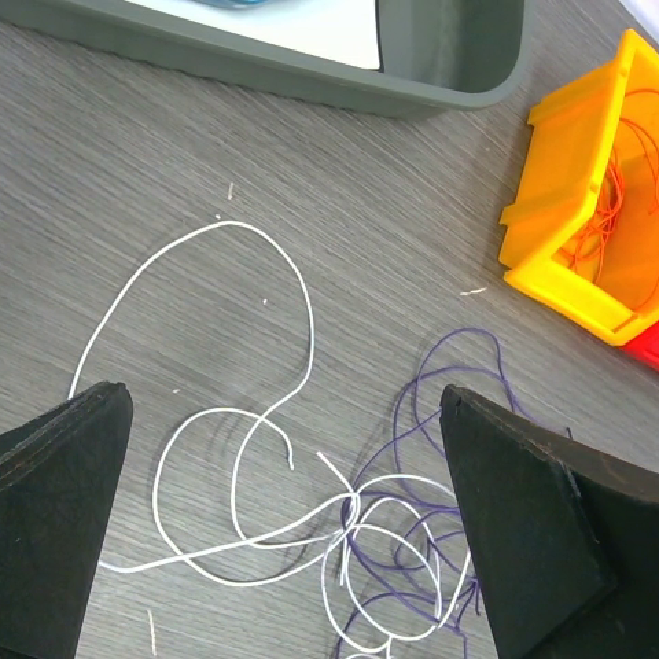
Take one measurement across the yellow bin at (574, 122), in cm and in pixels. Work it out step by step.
Actual span ≈ 18.9 cm
Opposite edges: (581, 324), (654, 53)
Span in pixels = sqrt((654 - 581)^2 + (324 - 53)^2) = 281 px
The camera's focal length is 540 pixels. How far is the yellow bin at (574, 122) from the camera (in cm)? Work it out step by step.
Depth = focal length * actual span / span in pixels = 540 * 18.9 / 281 = 36.3 cm
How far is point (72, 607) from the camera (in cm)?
11.0
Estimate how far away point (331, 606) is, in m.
0.320
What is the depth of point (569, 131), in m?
0.370
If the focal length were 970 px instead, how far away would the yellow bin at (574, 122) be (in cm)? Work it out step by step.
Depth = focal length * actual span / span in pixels = 970 * 18.9 / 281 = 65.2 cm
